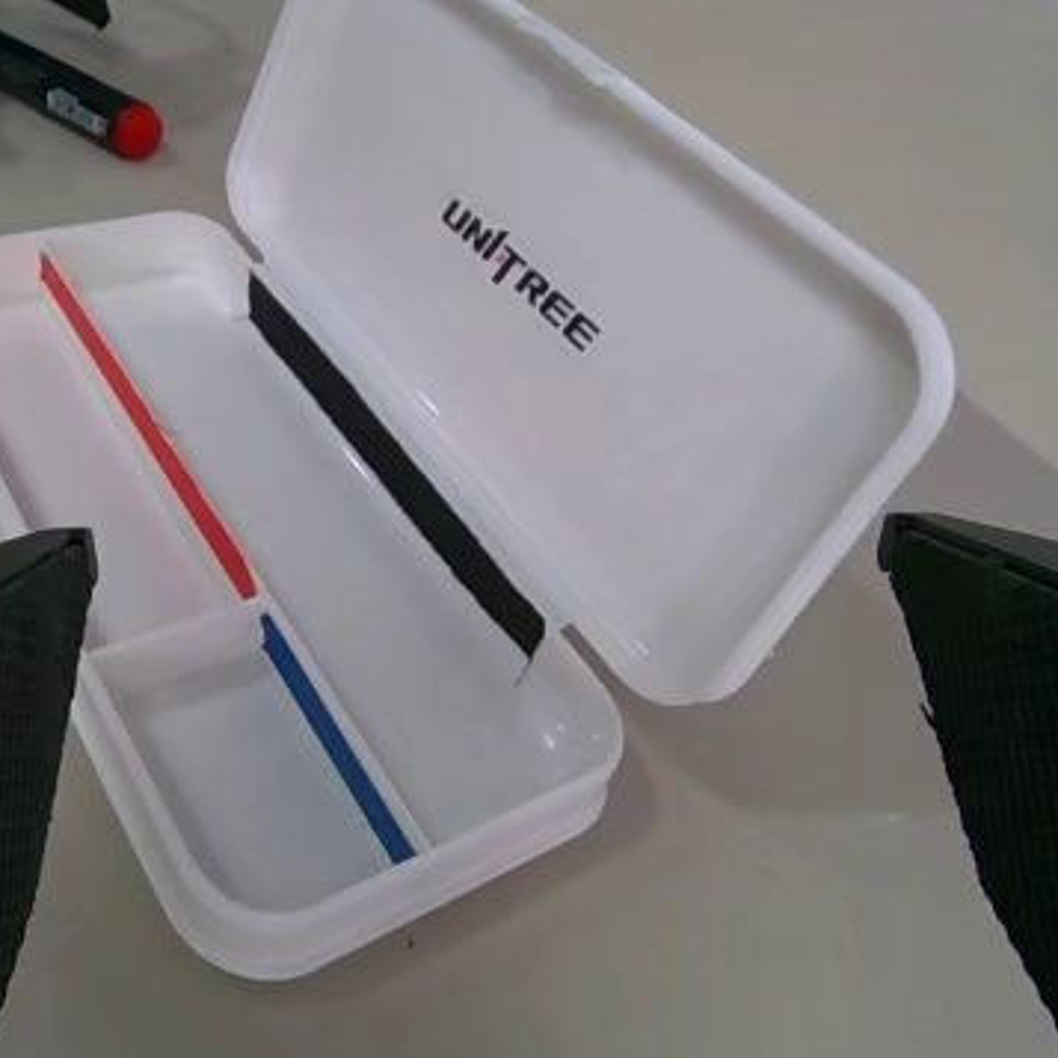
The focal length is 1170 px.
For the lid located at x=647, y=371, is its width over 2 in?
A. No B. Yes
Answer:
B
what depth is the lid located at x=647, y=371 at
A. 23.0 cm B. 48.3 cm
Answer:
A
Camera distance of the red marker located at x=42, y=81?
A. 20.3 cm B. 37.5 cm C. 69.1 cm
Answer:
B
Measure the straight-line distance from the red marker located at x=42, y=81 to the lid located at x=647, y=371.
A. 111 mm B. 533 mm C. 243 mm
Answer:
C
